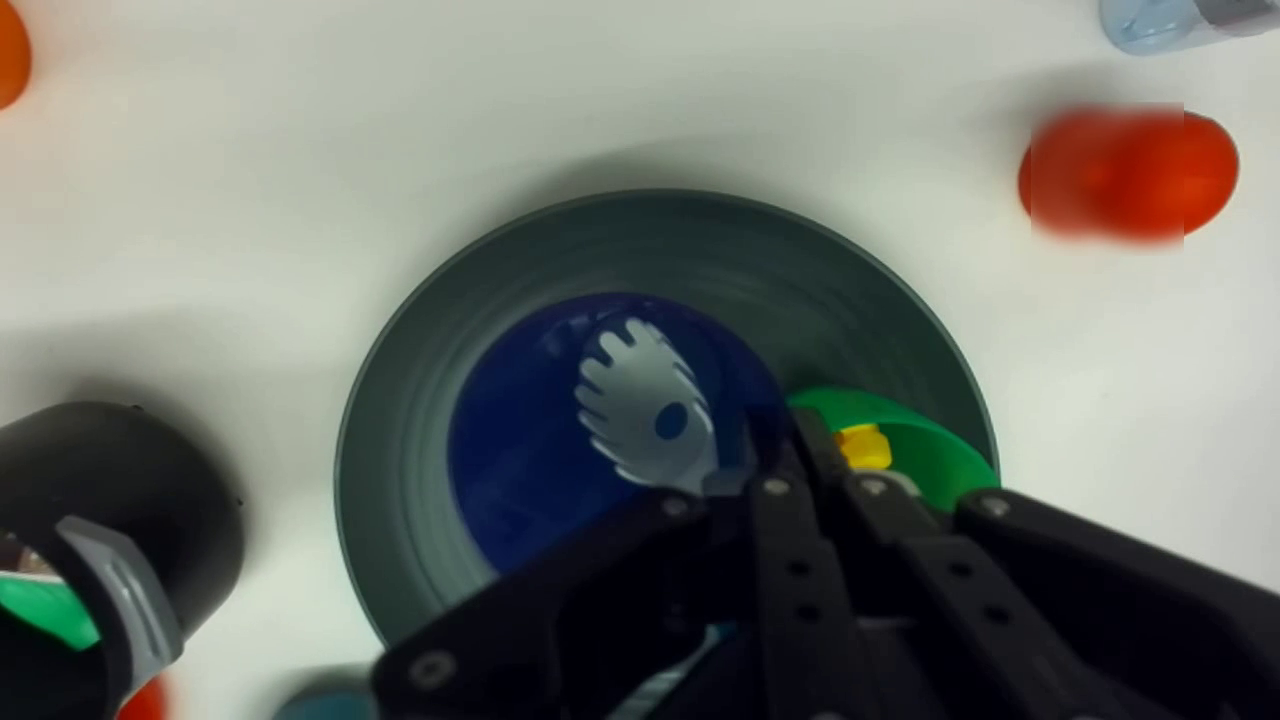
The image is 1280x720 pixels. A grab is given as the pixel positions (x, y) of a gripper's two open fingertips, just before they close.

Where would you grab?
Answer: [[1098, 267], [1146, 74]]

